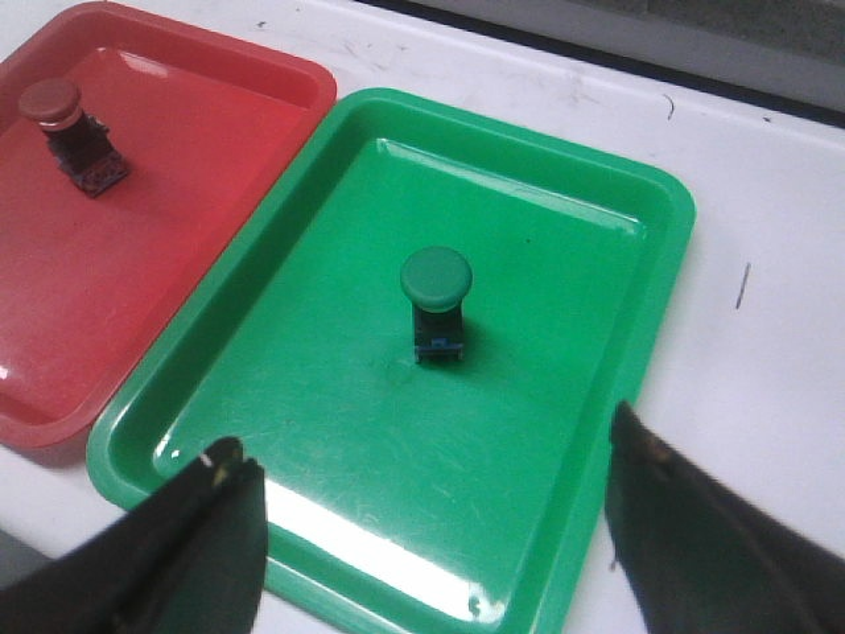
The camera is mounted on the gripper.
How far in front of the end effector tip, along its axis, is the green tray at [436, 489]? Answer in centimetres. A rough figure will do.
20cm
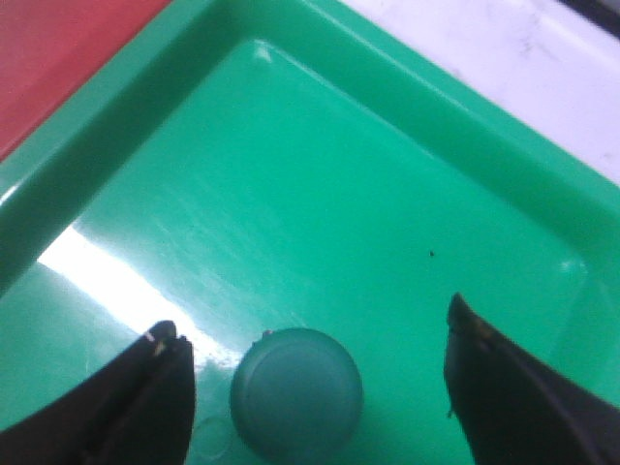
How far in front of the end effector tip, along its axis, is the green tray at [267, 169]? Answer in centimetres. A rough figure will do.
13cm
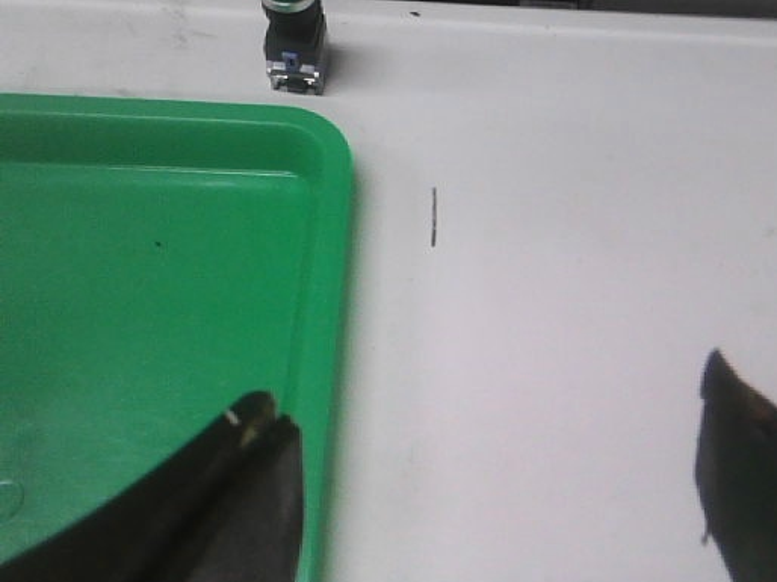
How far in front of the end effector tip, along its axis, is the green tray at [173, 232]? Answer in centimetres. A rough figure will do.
25cm
